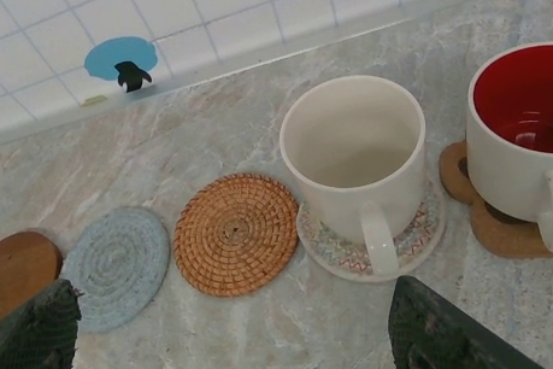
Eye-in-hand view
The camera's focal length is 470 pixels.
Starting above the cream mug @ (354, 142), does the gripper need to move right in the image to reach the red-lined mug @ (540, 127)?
yes
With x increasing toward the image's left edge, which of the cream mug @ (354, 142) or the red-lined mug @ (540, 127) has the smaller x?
the red-lined mug
